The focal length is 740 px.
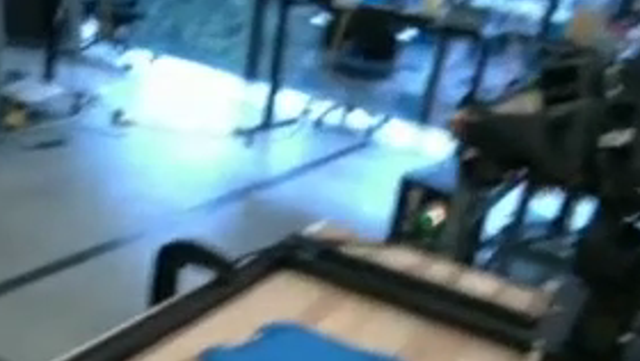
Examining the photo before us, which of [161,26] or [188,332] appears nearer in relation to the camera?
[188,332]

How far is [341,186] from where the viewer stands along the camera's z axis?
4053 mm

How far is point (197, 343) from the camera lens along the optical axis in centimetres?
68.1

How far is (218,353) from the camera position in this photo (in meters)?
0.642

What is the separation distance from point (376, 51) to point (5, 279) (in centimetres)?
289.8

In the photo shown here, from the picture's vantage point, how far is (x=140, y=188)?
11.450ft

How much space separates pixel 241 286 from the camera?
0.798 meters

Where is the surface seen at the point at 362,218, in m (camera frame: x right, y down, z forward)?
(0.203, 0.192, 3.639)

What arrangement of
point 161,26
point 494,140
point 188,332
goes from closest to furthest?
point 494,140
point 188,332
point 161,26

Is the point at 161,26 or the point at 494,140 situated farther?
the point at 161,26

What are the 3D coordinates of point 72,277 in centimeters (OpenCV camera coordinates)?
(-85.0, 33.4, 249.0)

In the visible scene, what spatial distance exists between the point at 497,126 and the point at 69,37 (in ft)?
14.641

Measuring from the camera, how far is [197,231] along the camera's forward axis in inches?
121.86

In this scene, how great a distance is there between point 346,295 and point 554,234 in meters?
2.592

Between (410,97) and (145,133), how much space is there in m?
1.633

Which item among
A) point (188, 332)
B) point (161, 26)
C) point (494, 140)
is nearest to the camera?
point (494, 140)

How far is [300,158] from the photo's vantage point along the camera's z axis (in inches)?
174.69

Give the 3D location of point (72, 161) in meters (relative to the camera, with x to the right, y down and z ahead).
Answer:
(-1.233, -0.091, 3.680)

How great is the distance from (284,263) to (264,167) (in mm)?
3283

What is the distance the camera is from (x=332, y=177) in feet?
13.660

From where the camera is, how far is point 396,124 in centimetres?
477.6

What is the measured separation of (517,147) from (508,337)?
0.857 feet
